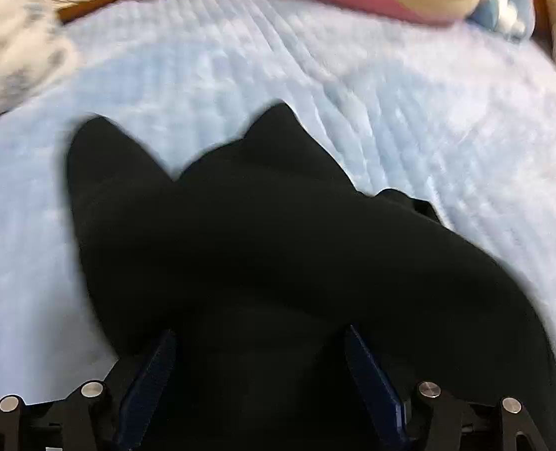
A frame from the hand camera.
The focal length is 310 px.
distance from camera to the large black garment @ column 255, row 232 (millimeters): 107
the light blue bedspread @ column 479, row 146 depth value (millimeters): 208
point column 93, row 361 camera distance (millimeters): 119
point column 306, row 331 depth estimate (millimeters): 108
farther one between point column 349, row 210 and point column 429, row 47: point column 429, row 47
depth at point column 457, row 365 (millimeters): 108
